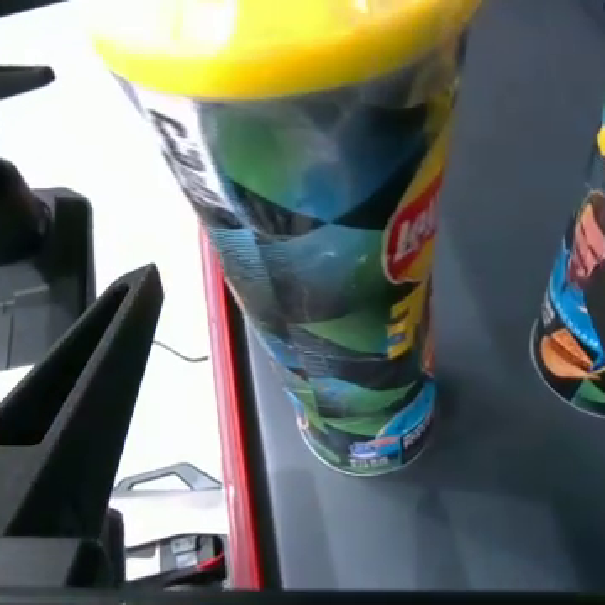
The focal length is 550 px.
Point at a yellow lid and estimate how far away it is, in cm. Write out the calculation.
Position in the image: (202, 49)
Edges: (98, 50), (427, 50)
Apparent span = 427 - 98 = 329 px
Actual span: about 4.8 cm
Depth = focal length * actual span / apparent span = 550 * 4.8 / 329 = 8.0 cm
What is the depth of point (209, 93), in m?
0.078
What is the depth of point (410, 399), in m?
0.187
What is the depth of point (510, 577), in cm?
21.7
